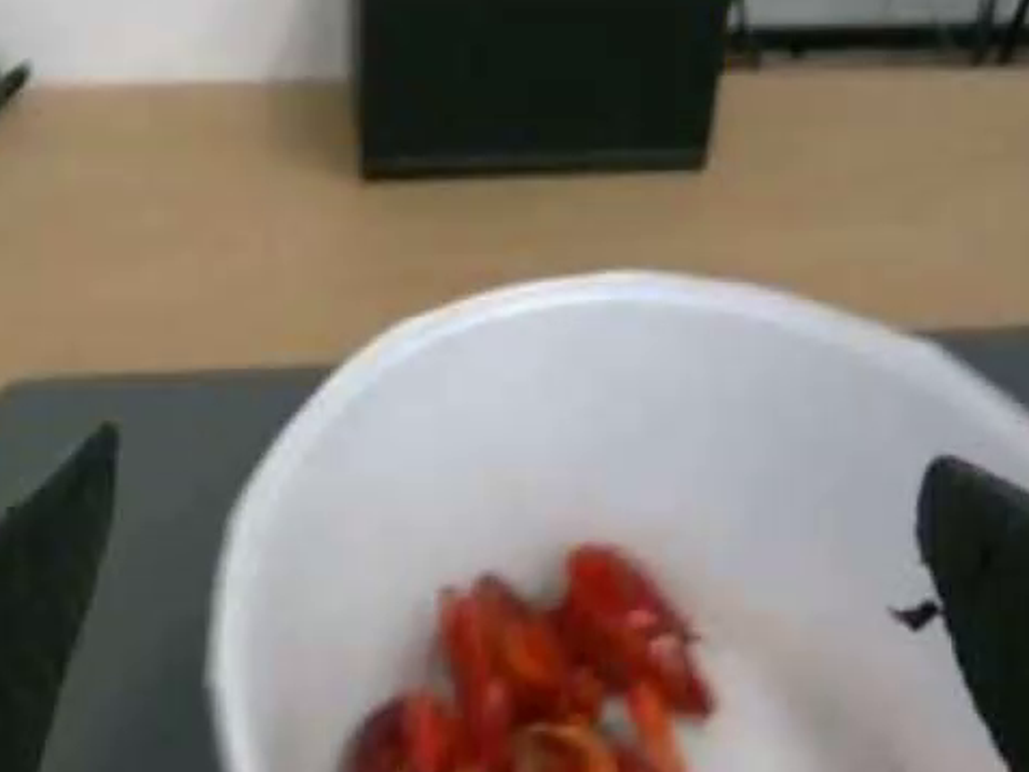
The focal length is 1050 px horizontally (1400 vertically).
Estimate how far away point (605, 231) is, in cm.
55.4
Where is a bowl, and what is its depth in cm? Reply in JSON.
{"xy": [738, 432], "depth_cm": 33.3}
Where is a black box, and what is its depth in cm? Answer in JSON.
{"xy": [538, 22], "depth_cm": 56.1}
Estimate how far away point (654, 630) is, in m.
0.324
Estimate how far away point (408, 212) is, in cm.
56.9
